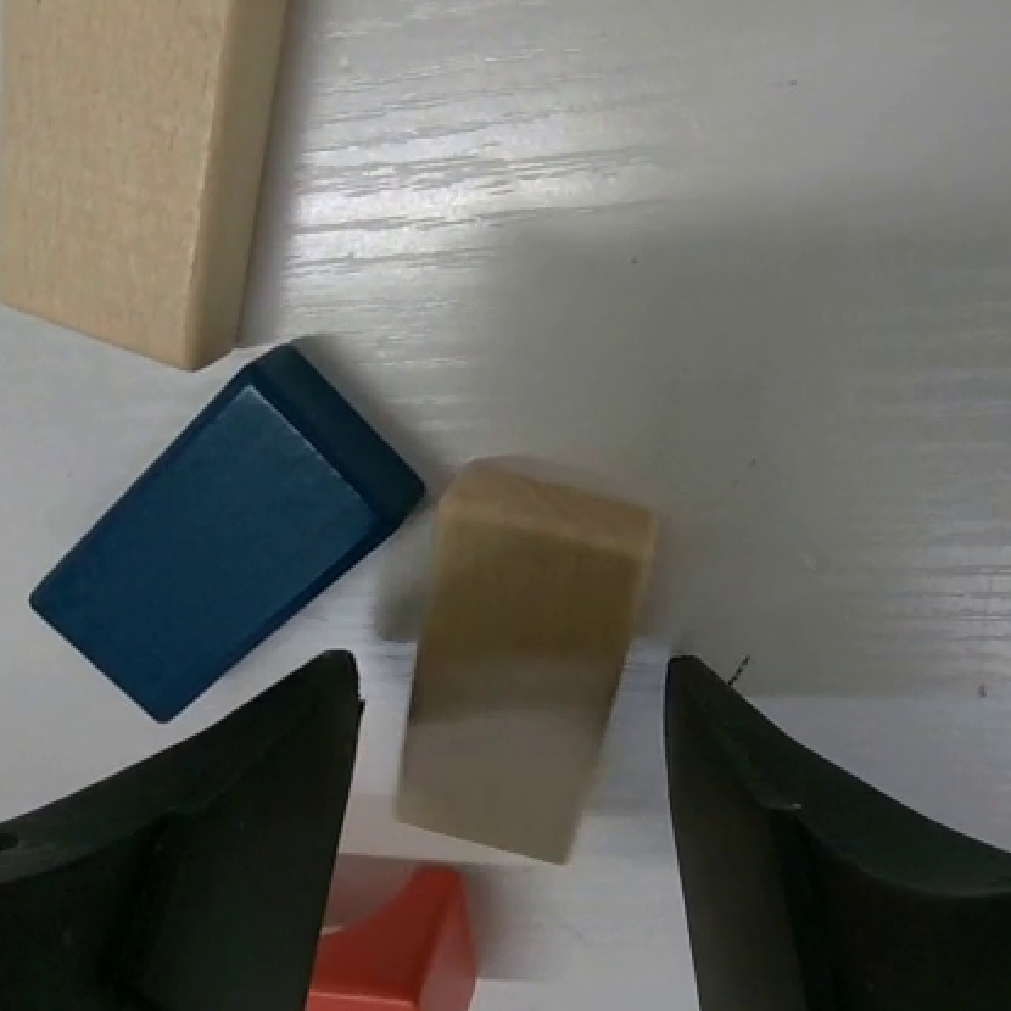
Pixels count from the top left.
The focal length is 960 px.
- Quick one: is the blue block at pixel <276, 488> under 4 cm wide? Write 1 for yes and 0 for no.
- 1
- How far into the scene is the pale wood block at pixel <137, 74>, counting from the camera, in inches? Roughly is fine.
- Close to 4 in.
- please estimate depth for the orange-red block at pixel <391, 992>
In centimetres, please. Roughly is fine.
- Estimated at 15 cm.
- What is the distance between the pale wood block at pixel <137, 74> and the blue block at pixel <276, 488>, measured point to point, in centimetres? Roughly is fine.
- Straight line: 5 cm.
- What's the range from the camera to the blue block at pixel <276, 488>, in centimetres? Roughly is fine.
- About 13 cm.
